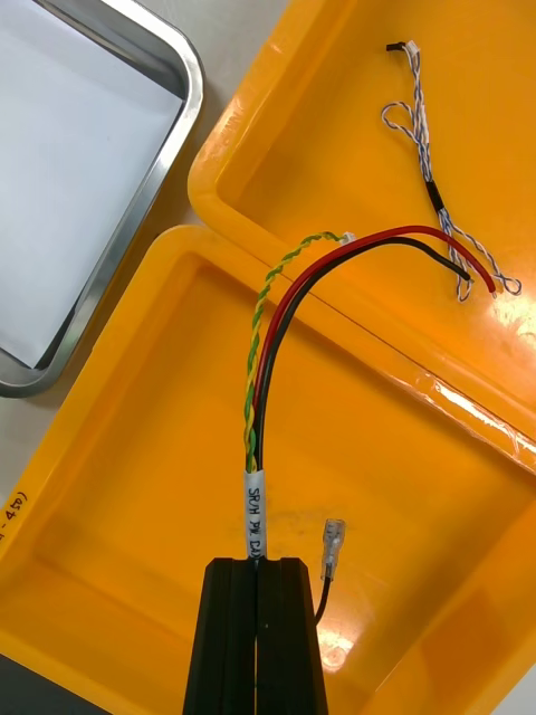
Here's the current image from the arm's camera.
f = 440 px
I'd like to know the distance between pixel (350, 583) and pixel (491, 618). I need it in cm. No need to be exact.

~10 cm

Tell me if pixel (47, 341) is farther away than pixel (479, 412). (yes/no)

yes

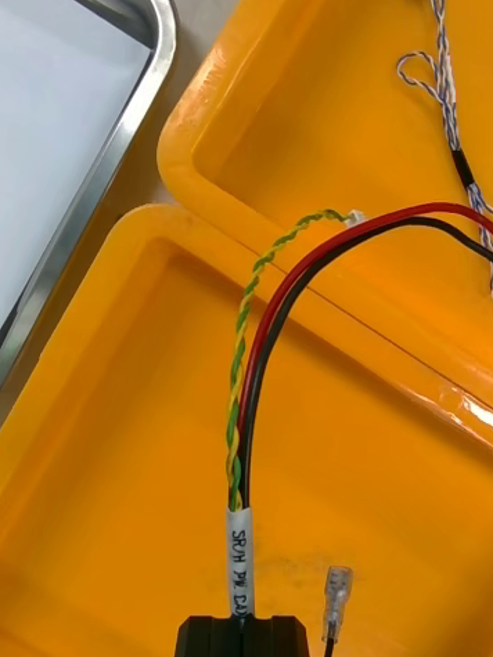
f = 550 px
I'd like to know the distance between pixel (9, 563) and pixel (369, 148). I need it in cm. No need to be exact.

~33 cm

